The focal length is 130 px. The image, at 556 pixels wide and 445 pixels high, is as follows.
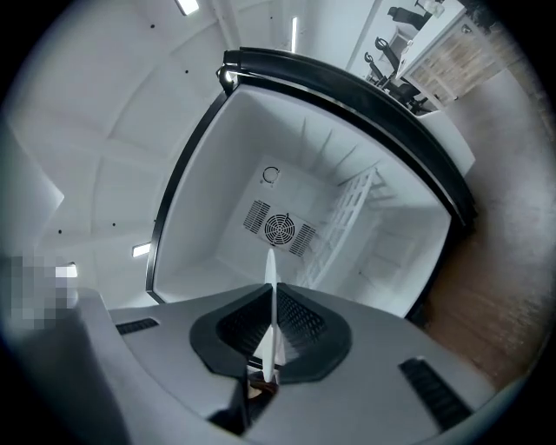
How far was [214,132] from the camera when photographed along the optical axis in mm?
157

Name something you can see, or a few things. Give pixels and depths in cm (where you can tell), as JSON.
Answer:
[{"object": "plate", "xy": [271, 270]}, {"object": "fan", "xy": [280, 230], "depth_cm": 36.1}, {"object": "wire shelf", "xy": [347, 218]}]

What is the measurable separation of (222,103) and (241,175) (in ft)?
0.576

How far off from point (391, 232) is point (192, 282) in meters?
0.493

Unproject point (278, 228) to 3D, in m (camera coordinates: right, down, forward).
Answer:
(0.001, 0.019, 0.361)

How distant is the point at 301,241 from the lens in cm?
36.1

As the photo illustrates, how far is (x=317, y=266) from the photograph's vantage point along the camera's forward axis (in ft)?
0.700

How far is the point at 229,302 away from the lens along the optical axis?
0.070 metres

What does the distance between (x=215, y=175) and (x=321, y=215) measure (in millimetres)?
279

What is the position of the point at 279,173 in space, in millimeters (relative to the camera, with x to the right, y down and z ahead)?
(4, -132, 348)

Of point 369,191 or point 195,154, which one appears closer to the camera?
point 195,154

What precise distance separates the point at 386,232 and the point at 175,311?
42.4cm

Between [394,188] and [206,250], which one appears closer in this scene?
[394,188]

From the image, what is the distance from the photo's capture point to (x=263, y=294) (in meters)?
0.090

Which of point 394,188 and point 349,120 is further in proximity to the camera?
point 394,188

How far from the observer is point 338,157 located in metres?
0.202

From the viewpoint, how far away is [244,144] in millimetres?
239

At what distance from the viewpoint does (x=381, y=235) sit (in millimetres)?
304
